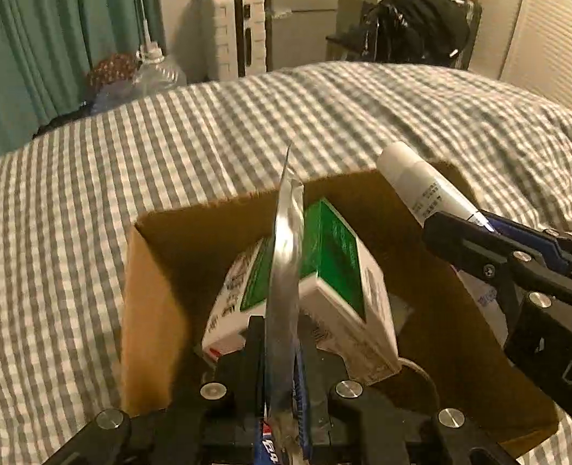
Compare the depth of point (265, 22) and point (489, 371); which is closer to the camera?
point (489, 371)

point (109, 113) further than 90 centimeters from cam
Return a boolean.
False

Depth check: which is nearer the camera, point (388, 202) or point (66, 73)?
point (388, 202)

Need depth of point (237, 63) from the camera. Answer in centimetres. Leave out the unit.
158.1

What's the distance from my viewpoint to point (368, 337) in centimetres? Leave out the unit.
14.9

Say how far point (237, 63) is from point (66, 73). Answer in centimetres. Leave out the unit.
110.0

